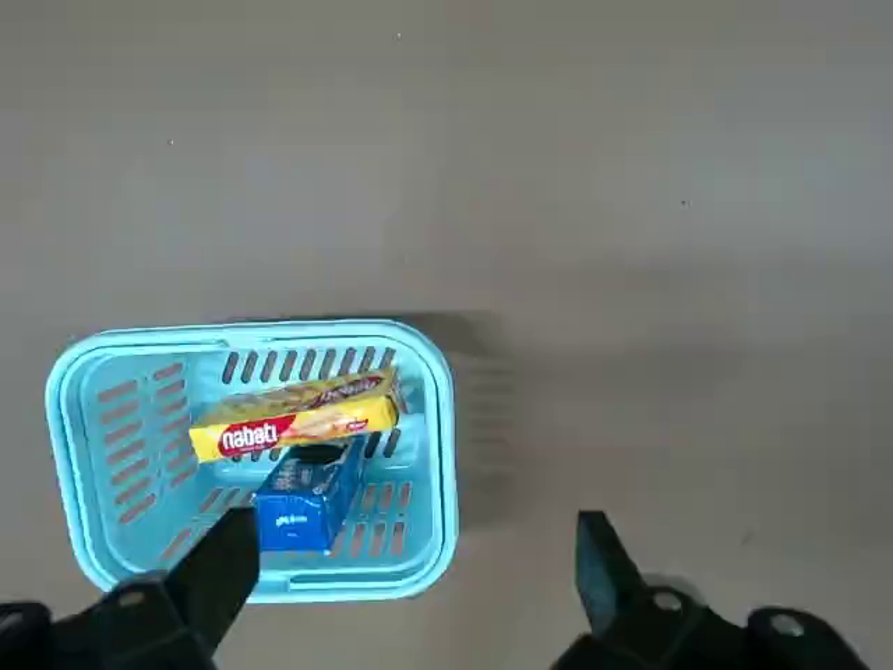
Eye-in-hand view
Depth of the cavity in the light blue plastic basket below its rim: 17.6 centimeters
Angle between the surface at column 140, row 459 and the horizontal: 85°
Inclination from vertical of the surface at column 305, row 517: 88°
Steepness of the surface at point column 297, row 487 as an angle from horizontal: 87°
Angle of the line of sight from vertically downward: 10°
